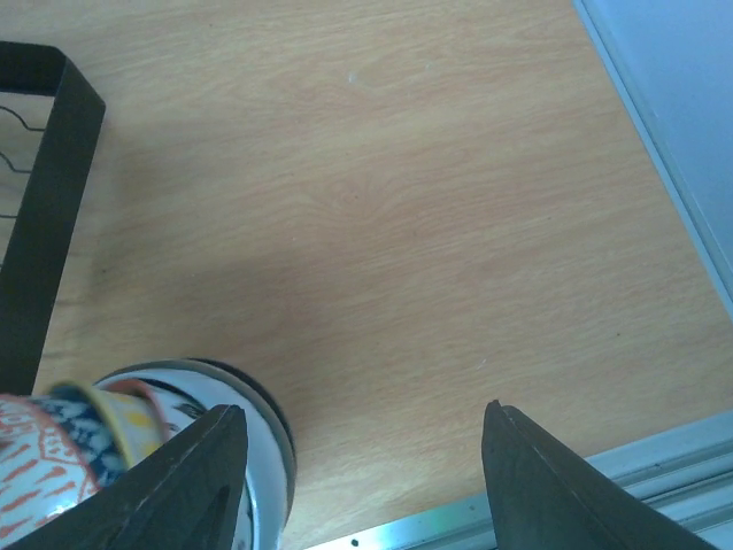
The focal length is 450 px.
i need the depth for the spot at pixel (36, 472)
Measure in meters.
I'd say 0.123 m.
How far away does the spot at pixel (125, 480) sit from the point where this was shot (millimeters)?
61 mm.
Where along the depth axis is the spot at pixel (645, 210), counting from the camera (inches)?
Depth: 14.0 in.
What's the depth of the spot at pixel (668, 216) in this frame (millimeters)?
I'd estimate 354 mm.
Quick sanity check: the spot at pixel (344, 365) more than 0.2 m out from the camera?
yes
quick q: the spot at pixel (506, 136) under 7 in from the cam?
no
